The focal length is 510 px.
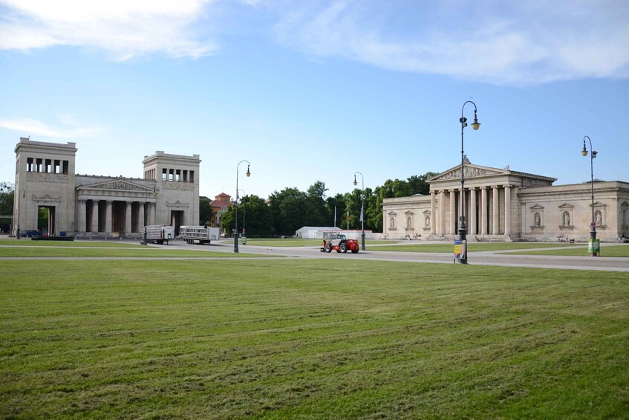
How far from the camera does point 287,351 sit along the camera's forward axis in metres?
9.34

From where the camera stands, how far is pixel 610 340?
10.5m

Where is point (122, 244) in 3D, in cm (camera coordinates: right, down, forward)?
(-2545, 464, 6831)

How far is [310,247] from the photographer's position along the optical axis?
209 ft

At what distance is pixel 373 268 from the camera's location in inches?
1101

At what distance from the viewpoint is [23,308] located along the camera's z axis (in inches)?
514

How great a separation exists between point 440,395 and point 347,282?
13308mm

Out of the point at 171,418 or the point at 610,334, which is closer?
the point at 171,418

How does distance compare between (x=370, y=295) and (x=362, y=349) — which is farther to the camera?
(x=370, y=295)

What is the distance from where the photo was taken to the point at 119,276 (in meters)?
21.4

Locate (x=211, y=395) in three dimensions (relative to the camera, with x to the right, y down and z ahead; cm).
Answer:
(-141, 254, 704)

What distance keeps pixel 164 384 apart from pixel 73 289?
436 inches

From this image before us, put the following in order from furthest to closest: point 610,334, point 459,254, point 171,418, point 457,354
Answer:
point 459,254
point 610,334
point 457,354
point 171,418

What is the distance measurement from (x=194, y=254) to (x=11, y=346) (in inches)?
1359

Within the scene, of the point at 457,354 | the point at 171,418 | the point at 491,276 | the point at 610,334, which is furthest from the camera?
the point at 491,276

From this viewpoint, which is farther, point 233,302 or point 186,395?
point 233,302

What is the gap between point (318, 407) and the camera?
22.2ft

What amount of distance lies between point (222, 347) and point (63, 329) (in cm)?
371

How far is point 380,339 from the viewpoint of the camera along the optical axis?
10.3 metres

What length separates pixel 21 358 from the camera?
8.51m

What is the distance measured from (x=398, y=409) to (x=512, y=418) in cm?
144

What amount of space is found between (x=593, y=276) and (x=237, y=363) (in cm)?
2044

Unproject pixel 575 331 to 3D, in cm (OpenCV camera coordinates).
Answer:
(574, 267, 1133)
